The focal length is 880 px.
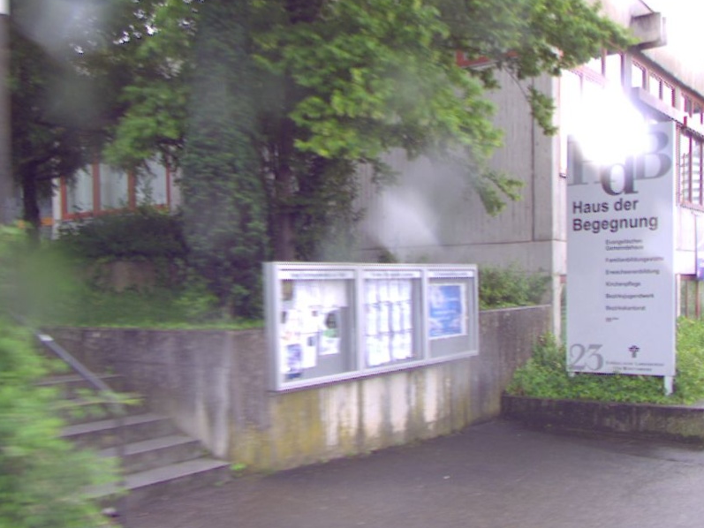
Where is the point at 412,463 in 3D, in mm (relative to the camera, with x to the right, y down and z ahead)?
(537, 1765, 8044)

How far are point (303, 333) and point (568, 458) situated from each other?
2948mm

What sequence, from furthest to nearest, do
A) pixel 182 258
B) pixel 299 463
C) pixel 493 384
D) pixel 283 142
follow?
pixel 493 384 → pixel 283 142 → pixel 182 258 → pixel 299 463

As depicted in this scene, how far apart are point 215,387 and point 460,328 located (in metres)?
4.20

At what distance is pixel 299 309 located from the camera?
787cm

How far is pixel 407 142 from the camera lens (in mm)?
12119

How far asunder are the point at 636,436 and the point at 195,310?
18.1 ft

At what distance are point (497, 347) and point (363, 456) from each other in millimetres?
3827

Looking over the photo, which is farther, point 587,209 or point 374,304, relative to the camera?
point 587,209

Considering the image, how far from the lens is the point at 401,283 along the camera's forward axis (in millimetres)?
9447

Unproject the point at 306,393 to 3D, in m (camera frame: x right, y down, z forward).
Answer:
(-0.41, 1.13, 7.92)

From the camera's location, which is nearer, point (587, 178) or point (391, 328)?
point (391, 328)

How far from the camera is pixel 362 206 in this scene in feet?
45.4

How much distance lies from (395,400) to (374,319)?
93 centimetres

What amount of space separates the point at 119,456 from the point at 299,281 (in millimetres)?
2370

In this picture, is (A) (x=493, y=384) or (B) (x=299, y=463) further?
(A) (x=493, y=384)

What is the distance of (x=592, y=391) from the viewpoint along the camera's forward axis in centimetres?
1139

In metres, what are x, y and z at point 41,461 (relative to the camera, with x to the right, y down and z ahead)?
(-2.21, 1.35, 6.00)

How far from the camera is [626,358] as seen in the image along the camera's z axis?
37.7 feet

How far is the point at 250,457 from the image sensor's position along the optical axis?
7.18 m

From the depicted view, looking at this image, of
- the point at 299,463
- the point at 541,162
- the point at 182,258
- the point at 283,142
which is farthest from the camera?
the point at 541,162

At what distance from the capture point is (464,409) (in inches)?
421

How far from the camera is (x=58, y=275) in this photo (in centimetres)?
1165
